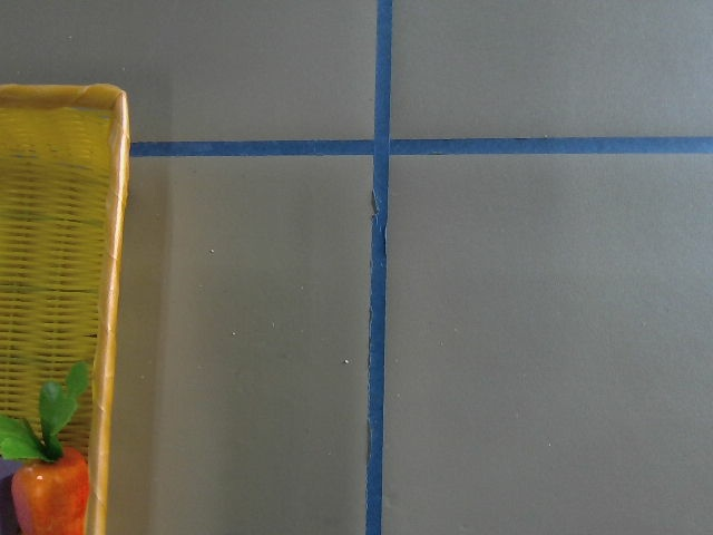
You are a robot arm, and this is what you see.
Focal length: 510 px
Operator: Could you estimate how far pixel x=267, y=506 is from the camera?
Robot: 34.1 cm
Operator: Can you tell how far pixel x=42, y=255 is from the camera?
Robot: 35.0 cm
Operator: For this image, is pixel x=225, y=232 less than 22 cm away from the camera?
Robot: no
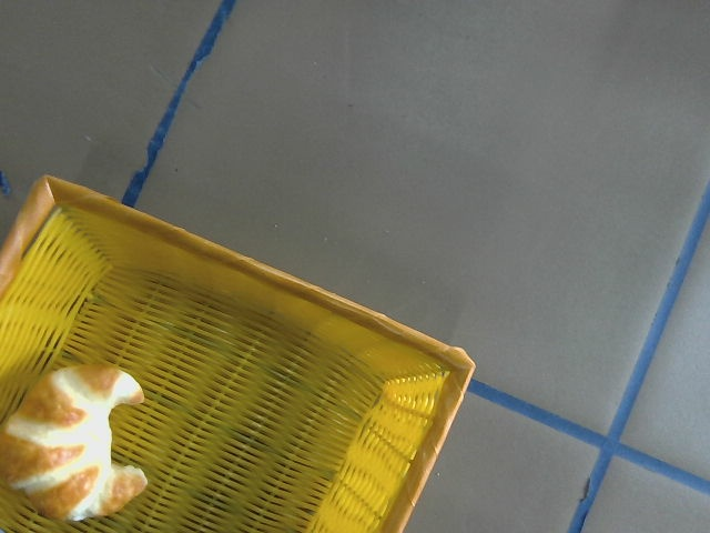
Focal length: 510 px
Operator: Could you estimate how far pixel x=233, y=174 is from the camera?
Robot: 37.8 cm
Operator: Can you tell how far pixel x=133, y=119 is from the camera?
Robot: 37.5 cm
Operator: For this image, is pixel x=492, y=107 less than 20 cm away from the camera?
Robot: no
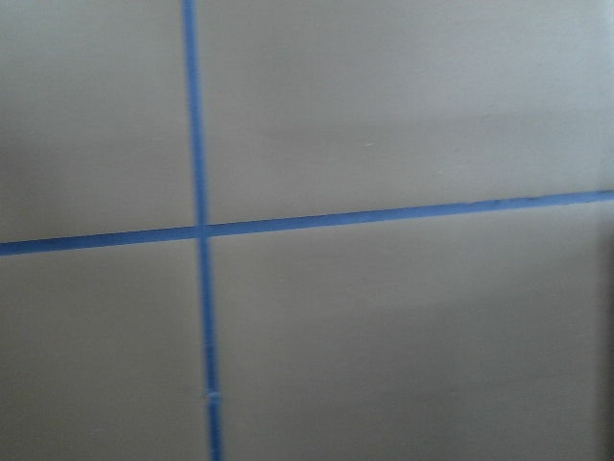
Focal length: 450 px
Operator: Could you estimate how far pixel x=198, y=405 is from the camera?
Robot: 36.2 cm
Operator: Can you tell how far pixel x=455, y=405 is from the camera?
Robot: 39.0 cm
Operator: For this image, is pixel x=240, y=62 less than 64 cm away from the camera?
Robot: yes
